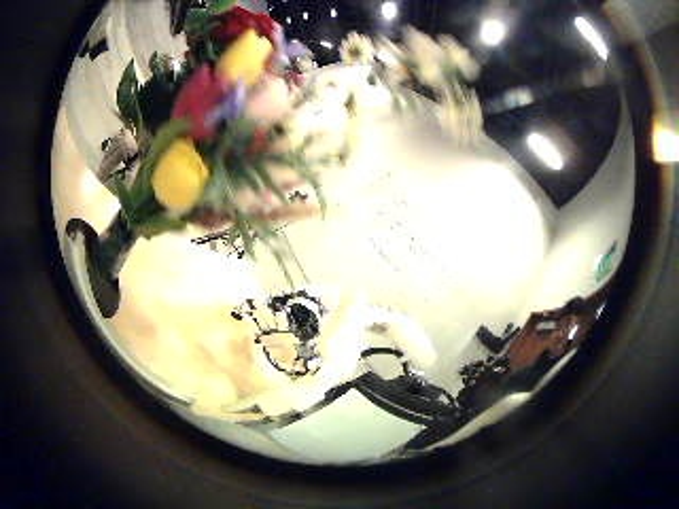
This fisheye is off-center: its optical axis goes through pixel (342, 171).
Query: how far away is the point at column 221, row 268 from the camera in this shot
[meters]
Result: 0.552 m
